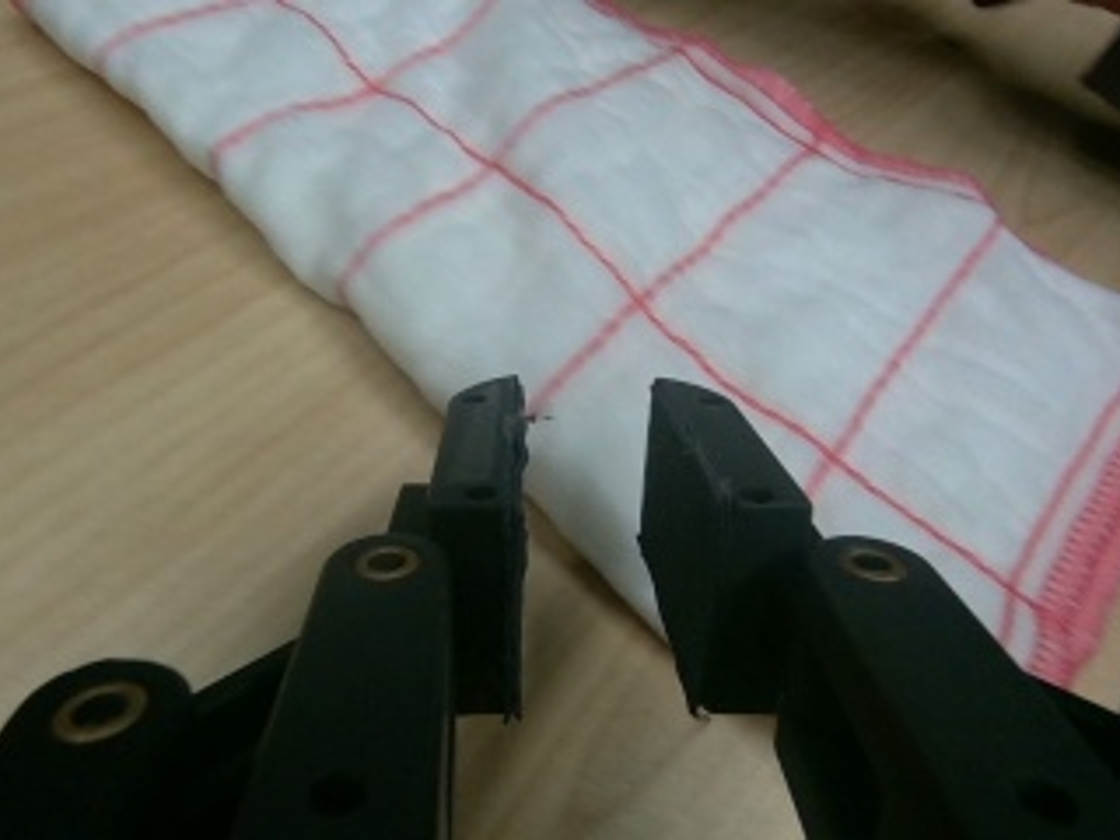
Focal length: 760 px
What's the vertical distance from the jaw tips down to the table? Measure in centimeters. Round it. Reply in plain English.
The fingertips are 2 cm off the table.
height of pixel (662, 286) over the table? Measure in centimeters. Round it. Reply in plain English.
Pixel (662, 286) is 0 cm above the table.
